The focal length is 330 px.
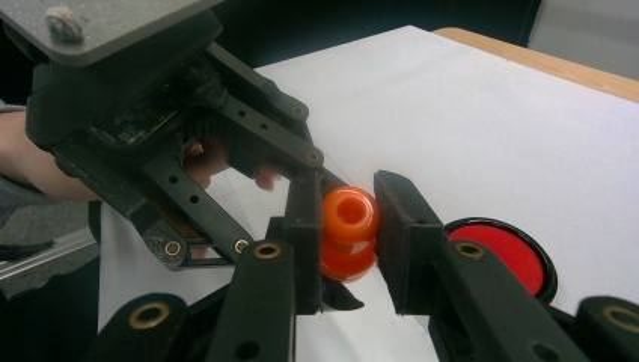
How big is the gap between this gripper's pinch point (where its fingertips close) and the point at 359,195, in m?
0.026

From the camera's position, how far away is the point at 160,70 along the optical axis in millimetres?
97

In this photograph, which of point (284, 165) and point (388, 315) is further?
point (388, 315)

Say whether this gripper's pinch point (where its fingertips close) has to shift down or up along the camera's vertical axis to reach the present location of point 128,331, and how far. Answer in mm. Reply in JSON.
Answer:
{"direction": "down", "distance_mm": 16}

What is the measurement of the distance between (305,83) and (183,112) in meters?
0.324

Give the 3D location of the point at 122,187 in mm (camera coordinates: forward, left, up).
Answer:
(107, 64, -2)

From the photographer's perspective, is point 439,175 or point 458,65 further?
point 458,65

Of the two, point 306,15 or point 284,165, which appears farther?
point 306,15

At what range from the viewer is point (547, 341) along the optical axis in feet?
0.145

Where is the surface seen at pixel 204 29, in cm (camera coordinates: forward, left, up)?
(10.0, 3.5, 4.6)

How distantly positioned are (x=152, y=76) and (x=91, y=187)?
0.047 m

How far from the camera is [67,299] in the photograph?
31.4cm

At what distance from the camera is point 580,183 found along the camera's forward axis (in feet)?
0.822

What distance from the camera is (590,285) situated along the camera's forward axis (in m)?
0.189

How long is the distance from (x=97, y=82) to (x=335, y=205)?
0.246 feet

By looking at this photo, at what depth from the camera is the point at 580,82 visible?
0.398 meters

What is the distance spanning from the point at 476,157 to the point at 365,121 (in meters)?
0.116

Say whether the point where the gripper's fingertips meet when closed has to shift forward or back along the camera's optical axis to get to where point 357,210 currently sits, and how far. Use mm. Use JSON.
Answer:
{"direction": "back", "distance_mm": 25}

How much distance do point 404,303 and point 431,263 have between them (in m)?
0.011

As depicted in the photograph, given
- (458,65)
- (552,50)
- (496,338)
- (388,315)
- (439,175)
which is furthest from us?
(552,50)

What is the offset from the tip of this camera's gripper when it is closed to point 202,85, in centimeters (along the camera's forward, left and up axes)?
(0.7, 5.1, 4.1)

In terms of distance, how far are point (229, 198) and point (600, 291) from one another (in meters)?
0.257

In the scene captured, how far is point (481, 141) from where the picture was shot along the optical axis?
0.992 ft

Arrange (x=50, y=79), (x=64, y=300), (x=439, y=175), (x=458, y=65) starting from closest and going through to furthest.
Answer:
(x=50, y=79)
(x=439, y=175)
(x=64, y=300)
(x=458, y=65)

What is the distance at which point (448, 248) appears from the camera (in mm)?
68

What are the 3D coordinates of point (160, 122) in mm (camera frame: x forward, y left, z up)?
(112, 55, 20)

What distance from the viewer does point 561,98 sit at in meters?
0.343
